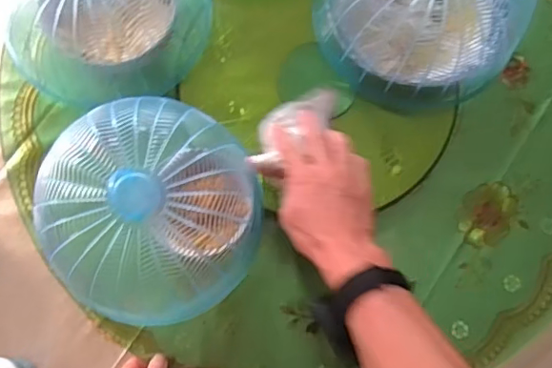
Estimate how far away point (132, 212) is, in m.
0.51
